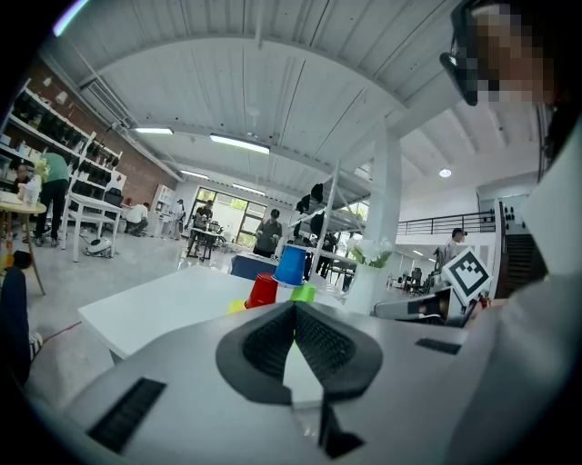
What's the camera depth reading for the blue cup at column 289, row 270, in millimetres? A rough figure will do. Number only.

269

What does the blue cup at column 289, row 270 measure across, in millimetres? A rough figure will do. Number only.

51

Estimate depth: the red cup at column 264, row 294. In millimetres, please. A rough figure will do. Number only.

267

